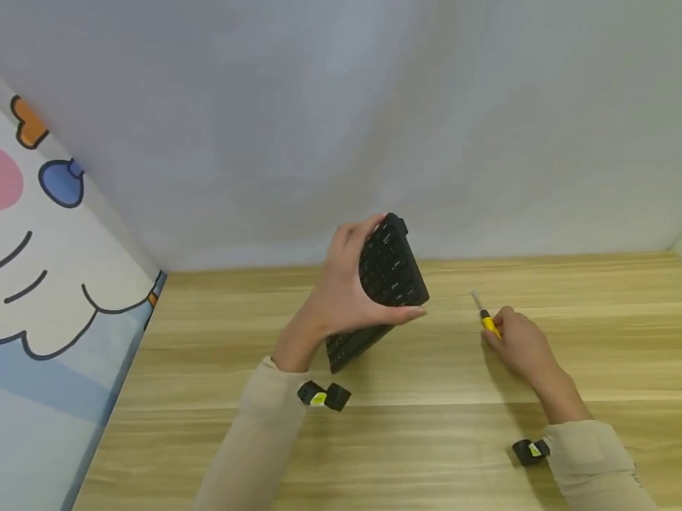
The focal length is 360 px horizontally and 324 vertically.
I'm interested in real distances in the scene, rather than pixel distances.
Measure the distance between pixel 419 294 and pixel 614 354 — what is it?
408 millimetres

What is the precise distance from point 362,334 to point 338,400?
0.092m

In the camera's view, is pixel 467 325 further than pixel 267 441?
Yes

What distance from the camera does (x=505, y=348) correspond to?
1.687ft

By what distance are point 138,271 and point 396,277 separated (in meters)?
0.530

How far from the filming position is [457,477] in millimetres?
471

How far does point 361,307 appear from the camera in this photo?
36.8cm

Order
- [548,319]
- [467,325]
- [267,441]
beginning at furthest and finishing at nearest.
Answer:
1. [467,325]
2. [548,319]
3. [267,441]

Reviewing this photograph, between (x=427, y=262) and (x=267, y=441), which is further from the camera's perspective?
(x=427, y=262)

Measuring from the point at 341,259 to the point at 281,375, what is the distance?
0.147 metres

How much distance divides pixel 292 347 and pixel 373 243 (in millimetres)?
160

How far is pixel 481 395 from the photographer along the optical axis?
0.584 m

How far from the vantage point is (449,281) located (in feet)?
2.191

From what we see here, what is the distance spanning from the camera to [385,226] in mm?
416

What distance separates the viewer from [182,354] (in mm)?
641

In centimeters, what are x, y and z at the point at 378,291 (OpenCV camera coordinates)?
(4.3, 4.6, 41.5)

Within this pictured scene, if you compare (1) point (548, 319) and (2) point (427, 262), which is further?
(2) point (427, 262)

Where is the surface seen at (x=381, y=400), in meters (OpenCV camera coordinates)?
(0.067, 0.262, 0.585)

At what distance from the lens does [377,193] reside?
0.591 m

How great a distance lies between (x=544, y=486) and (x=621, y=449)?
127 mm

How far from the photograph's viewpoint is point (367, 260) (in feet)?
1.454

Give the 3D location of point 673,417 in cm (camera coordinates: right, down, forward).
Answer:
(45.1, 24.3, 47.3)

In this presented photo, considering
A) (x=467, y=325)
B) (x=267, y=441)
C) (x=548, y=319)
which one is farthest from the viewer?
(x=467, y=325)
